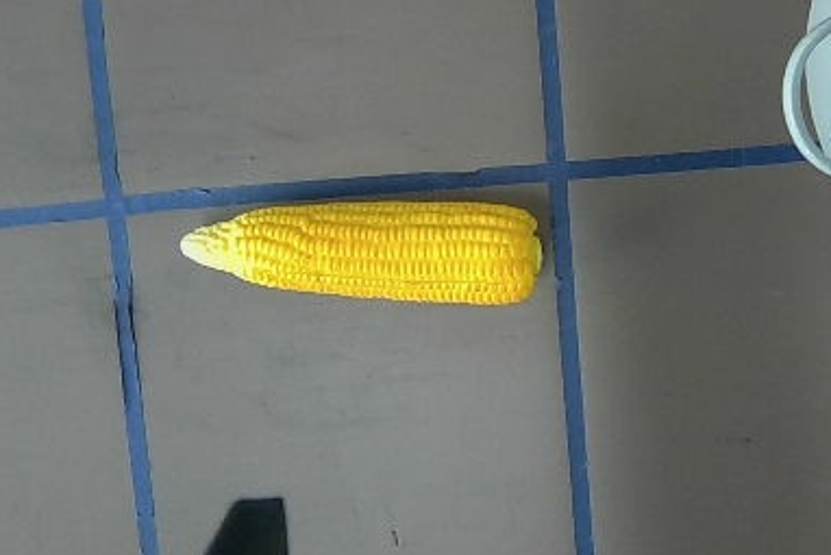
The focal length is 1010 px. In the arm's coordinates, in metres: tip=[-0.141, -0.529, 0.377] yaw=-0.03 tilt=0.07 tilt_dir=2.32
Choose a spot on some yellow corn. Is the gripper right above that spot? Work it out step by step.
Yellow corn: at (403, 251)
Where the gripper would land: (568, 224)
Error right in the image: about -0.081 m
Error up in the image: about -0.007 m
Image right, in the arm's axes = (cos(yaw), sin(yaw)) = (cos(-0.03), sin(-0.03)) = (1.000, -0.030)
Image up, in the arm's axes = (-sin(yaw), cos(yaw)) = (0.030, 1.000)
Move = error right * image right + error up * image up = -0.081 * (1.000, -0.030) + (-0.007) * (0.030, 1.000) = (-0.081, -0.005) m
Target = tip + move = (-0.141, -0.529) + (-0.081, -0.005) = (-0.222, -0.534) m
Distance to move = sqrt((-0.081)^2 + (-0.005)^2) = 0.081 m
Lined up (within 0.02 m)? 0.081 >= 0.02, so no
